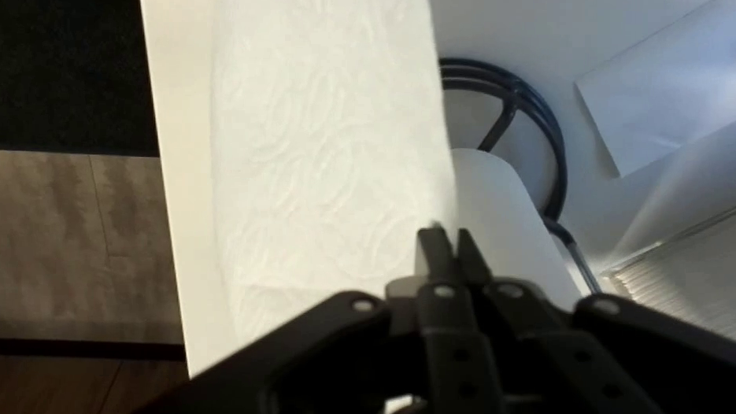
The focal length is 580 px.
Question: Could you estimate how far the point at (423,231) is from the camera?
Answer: 0.165 m

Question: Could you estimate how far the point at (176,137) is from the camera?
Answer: 0.370 m

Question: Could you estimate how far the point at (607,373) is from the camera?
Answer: 0.095 m

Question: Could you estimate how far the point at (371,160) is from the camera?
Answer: 0.199 m

